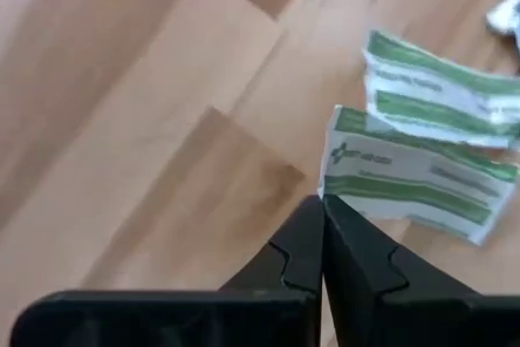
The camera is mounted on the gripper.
Q: How broad is the white-and-green bandage packet at pixel column 401, row 176? Report lengths in m. Tell me briefly.
A: Around 0.031 meters, I'd say.
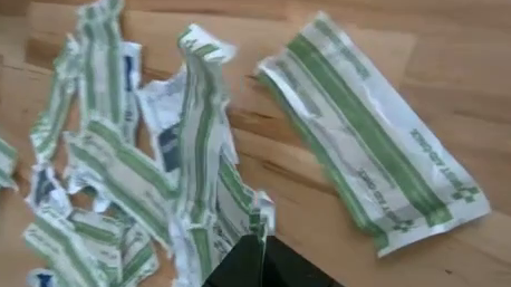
Q: How broad is the green-striped packet at pixel column 412, row 193? Report lengths in m. Tell me briefly.
A: Around 0.033 meters, I'd say.
